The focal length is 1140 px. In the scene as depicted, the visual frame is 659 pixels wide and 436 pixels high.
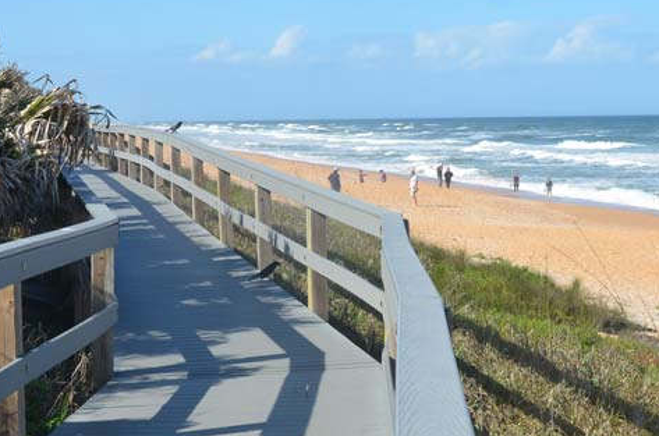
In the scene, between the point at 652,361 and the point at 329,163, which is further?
the point at 329,163

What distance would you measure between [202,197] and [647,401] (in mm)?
6815

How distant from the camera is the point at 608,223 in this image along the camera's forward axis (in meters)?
32.6

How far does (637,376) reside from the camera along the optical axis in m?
7.38

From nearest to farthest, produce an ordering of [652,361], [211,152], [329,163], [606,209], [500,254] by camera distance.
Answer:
[652,361] < [211,152] < [500,254] < [606,209] < [329,163]

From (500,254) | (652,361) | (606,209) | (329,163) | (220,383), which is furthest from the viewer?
(329,163)

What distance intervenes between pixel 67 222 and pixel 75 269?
5.87 ft

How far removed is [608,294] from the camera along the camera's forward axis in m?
17.4

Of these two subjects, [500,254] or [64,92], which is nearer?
[64,92]

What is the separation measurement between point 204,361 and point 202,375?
0.31 meters

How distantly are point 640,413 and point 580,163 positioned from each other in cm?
6069

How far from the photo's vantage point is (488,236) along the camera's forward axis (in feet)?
88.6

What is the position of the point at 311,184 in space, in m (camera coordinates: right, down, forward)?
(-0.12, -0.23, 7.78)

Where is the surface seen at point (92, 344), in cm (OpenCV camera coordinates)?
(-133, 72, 657)

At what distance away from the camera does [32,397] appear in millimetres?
6247

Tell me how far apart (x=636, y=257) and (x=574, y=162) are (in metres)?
43.7

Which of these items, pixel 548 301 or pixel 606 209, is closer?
pixel 548 301

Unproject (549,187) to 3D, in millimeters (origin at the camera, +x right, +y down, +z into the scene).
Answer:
(8743, -1215, 44938)

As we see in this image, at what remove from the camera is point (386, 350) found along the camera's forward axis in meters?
5.14

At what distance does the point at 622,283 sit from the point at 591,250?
4872mm

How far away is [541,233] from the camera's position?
93.0 ft

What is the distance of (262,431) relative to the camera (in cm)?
548

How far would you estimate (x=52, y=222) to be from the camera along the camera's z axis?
9675 mm
